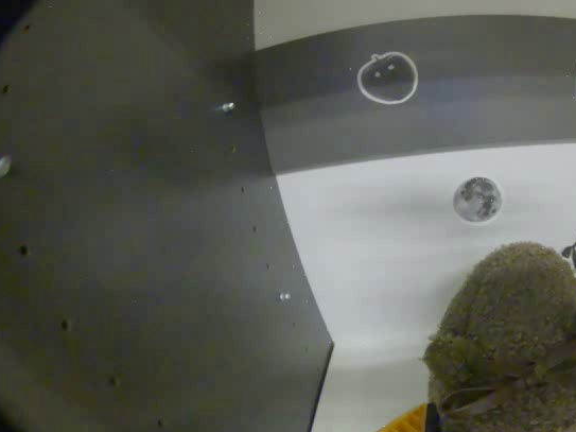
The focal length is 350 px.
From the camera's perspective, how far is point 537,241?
229mm

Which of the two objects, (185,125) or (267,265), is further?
(267,265)

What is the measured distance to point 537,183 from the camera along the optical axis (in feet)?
0.698

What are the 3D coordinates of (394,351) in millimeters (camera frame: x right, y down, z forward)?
(101, 162, 317)

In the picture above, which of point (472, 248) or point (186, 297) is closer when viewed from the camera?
point (186, 297)

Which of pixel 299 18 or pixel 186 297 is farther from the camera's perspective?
pixel 299 18

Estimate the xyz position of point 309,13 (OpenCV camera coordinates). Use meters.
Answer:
(-0.004, -0.186, 0.237)

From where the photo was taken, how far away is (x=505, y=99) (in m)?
0.201

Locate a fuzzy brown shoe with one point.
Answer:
[521, 335]

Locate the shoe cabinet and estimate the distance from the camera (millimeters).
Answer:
[415,251], 279 millimeters

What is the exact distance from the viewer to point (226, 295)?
208mm

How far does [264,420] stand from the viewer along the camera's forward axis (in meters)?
0.198

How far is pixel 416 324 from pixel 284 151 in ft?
0.747

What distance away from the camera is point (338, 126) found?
264 mm

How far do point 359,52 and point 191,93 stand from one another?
0.430 feet

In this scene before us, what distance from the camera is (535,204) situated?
22.0cm

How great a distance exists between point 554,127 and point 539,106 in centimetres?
2.3

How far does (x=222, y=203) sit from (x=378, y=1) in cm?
20.2

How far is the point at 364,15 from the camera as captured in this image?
0.220 meters
